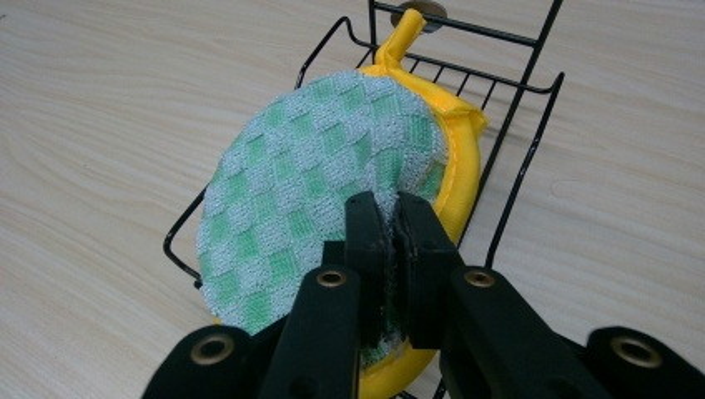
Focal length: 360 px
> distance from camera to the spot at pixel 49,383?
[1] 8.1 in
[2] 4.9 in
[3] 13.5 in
[1] 8.1 in
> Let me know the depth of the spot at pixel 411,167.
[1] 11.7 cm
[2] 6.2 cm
[1] 11.7 cm
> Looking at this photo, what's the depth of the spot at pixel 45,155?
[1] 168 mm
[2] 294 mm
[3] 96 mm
[2] 294 mm
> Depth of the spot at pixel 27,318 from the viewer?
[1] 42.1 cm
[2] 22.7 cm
[2] 22.7 cm
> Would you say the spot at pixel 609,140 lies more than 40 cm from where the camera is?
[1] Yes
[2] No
[2] No
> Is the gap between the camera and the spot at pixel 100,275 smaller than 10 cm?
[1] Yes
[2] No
[2] No
